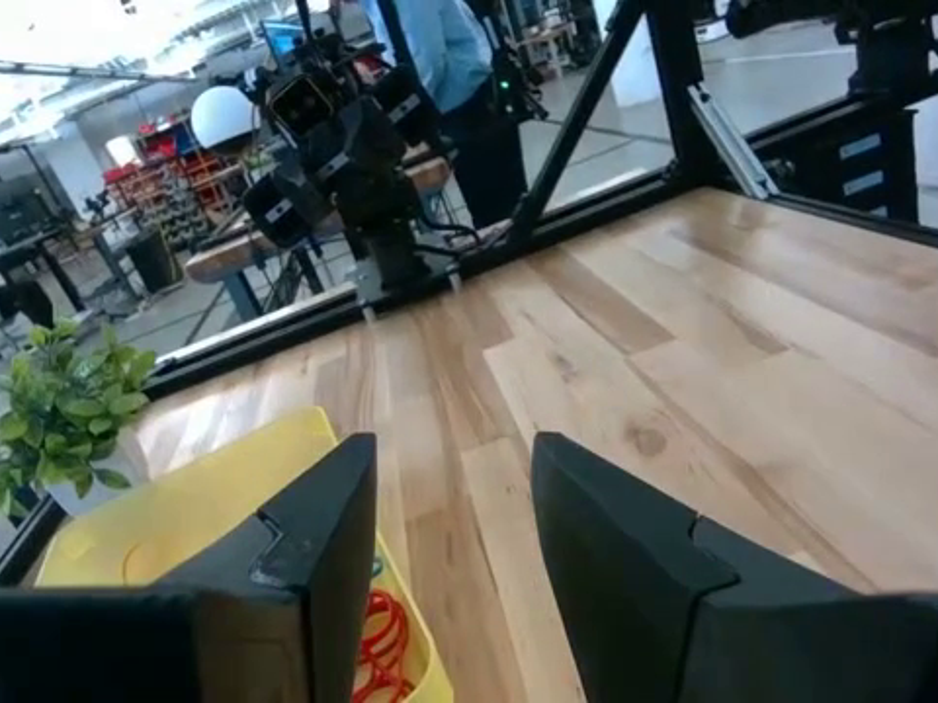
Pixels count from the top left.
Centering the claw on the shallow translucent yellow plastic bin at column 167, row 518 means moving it 0.172 m to the left and 0.189 m down.
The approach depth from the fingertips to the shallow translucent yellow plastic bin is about 0.261 m.
